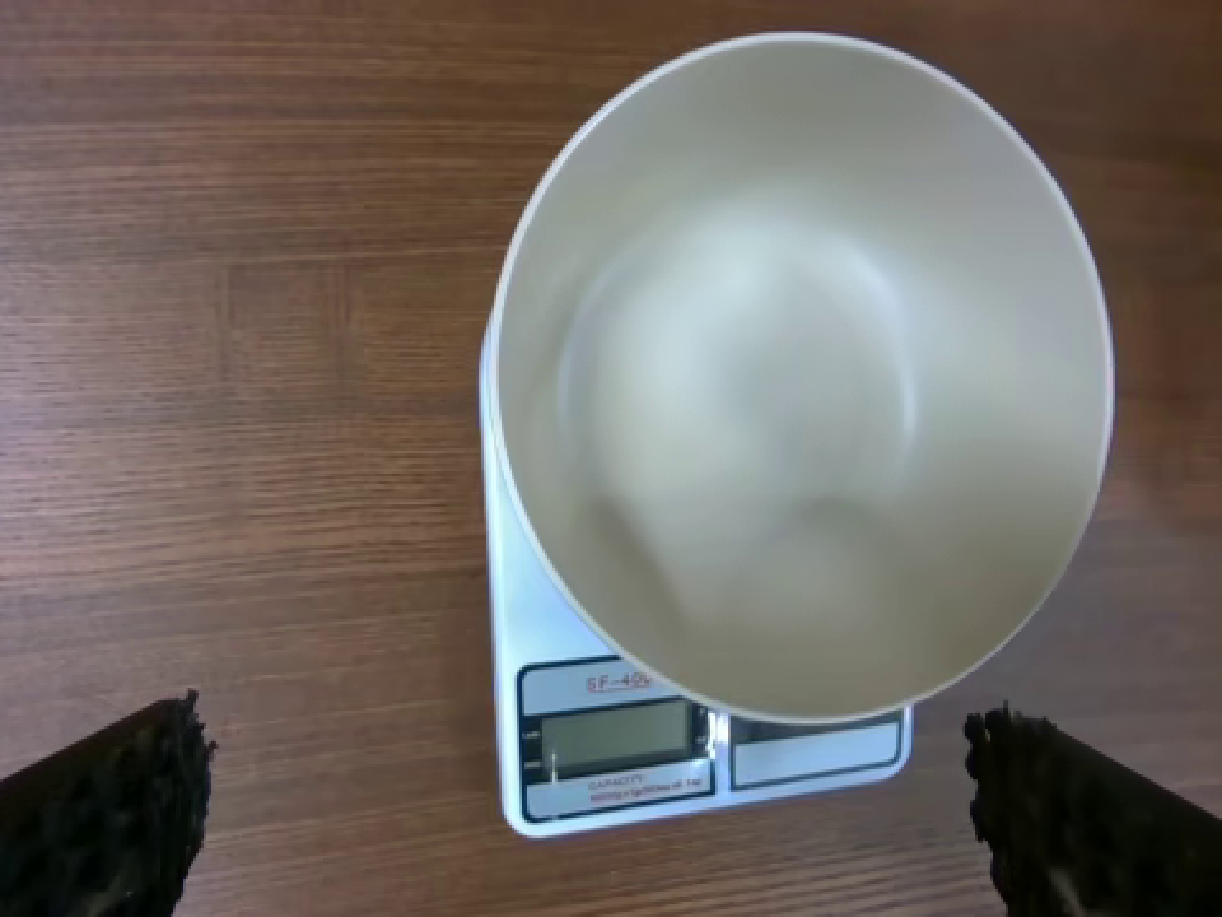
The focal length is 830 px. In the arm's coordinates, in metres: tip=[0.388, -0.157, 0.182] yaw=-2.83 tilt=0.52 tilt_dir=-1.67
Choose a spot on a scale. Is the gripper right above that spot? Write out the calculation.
Scale: at (622, 755)
Spot straight below the gripper: (486, 576)
Offset right in the picture ≈ 0.046 m
Offset up in the picture ≈ -0.062 m
Picture right, in the arm's axes = (cos(yaw), sin(yaw)) = (cos(-2.83), sin(-2.83)) = (-0.952, -0.307)
Picture up, in the arm's axes = (-sin(yaw), cos(yaw)) = (0.307, -0.952)
Move = offset right × picture right + offset up × picture up = 0.046 × (-0.952, -0.307) + (-0.062) × (0.307, -0.952) = (-0.063, 0.045) m
New position = tip + move = (0.388, -0.157) + (-0.063, 0.045) = (0.325, -0.112) m
Distance to move = √((-0.063)² + 0.045²) = 0.077 m
Lined up (within 0.02 m)? 0.077 ≥ 0.02, so no
